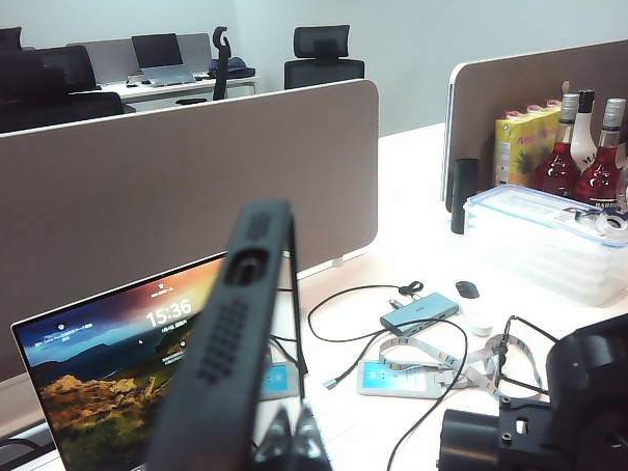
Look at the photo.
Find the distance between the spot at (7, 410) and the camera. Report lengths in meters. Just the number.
0.62
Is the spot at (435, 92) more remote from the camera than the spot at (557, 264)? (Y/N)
Y
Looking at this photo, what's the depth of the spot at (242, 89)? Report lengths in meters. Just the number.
4.64
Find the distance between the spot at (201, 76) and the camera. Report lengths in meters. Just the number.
4.27
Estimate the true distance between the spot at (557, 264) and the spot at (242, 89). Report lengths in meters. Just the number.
4.28
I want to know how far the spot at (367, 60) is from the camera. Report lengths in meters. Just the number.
3.22
